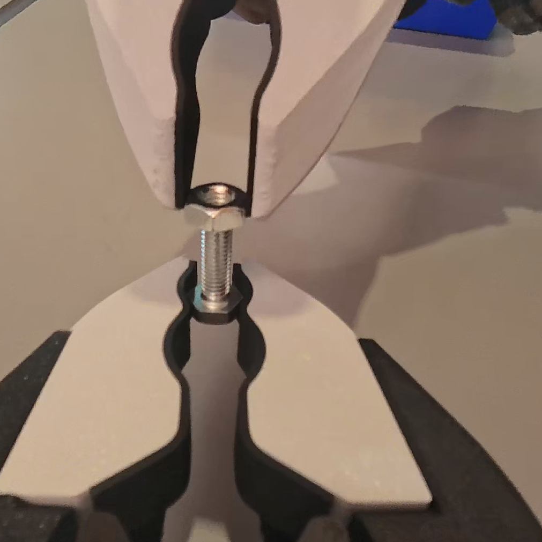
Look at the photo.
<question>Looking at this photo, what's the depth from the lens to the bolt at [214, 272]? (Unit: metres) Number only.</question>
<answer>0.107</answer>
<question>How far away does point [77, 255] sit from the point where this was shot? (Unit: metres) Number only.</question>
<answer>0.238</answer>
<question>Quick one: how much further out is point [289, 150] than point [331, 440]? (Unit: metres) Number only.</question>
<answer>0.020</answer>
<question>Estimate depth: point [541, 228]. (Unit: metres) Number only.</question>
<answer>0.283</answer>
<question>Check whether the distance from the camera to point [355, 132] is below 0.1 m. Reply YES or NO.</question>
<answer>NO.</answer>
